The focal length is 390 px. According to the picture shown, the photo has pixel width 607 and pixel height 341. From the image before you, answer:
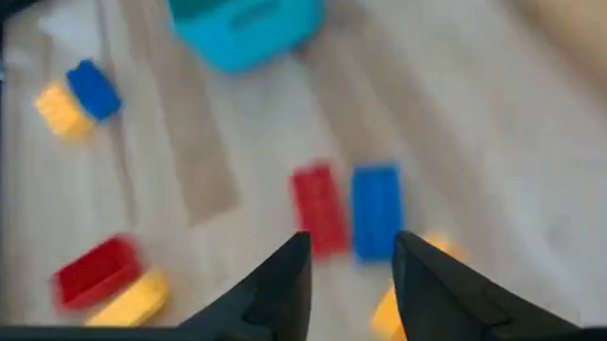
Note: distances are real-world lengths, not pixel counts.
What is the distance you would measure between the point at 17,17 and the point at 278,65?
416 millimetres

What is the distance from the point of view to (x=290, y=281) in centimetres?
7.4

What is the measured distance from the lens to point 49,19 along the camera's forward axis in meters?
0.511

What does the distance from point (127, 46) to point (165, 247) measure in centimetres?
25.1

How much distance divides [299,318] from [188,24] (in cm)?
27.8

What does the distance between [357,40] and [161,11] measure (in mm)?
239

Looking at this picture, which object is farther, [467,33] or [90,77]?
[90,77]

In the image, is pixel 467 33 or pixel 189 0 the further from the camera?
pixel 189 0

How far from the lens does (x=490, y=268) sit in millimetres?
243

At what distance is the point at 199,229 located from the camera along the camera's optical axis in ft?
1.040

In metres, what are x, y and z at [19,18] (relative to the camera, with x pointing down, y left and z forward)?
(-0.203, 0.380, 0.537)

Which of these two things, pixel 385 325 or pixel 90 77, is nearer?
pixel 385 325

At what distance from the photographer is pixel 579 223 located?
23.9 centimetres

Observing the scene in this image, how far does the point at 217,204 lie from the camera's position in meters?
0.322

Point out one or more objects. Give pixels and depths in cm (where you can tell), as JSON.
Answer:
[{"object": "blue block", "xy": [375, 209], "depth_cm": 26.5}, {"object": "red block", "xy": [319, 209], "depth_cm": 28.9}, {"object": "yellow block", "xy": [389, 313]}]

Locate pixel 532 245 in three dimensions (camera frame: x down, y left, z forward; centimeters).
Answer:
(4.8, -14.6, 24.2)

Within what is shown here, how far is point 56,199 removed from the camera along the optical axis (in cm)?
37.8

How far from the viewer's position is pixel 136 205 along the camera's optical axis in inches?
13.63
